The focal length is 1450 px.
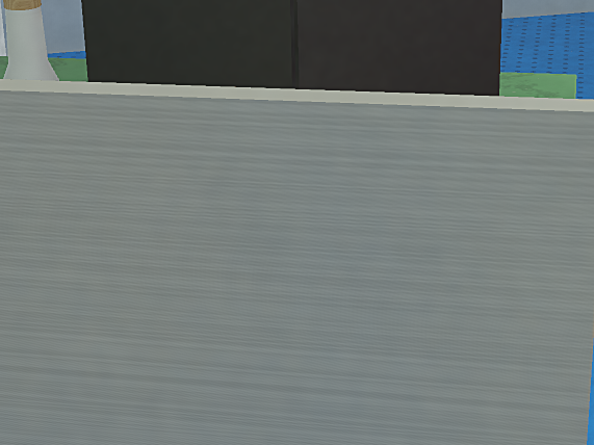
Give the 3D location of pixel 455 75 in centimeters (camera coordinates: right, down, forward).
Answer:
(15.6, -14.5, 143.4)

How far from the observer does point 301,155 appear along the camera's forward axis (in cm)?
76.9

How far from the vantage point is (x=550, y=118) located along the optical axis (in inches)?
28.96

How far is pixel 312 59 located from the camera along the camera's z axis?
1.233 metres

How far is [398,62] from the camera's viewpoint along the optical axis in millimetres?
1345

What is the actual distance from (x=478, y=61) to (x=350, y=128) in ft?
2.406

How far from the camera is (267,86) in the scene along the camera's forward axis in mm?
1240

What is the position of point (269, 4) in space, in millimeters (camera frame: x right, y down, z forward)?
(-23, -181, 1209)

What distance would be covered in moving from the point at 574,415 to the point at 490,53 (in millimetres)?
740

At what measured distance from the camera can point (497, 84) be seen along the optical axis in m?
1.511

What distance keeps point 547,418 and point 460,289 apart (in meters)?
0.091

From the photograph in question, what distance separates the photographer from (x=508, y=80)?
189.2 cm

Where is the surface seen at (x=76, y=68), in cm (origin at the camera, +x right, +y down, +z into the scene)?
(-30.2, -21.2, 198.9)

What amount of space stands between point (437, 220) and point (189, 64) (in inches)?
22.13

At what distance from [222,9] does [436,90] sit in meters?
0.267

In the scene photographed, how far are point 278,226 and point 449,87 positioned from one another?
67.7cm

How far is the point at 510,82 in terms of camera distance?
1883 mm

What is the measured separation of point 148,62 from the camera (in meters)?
1.317
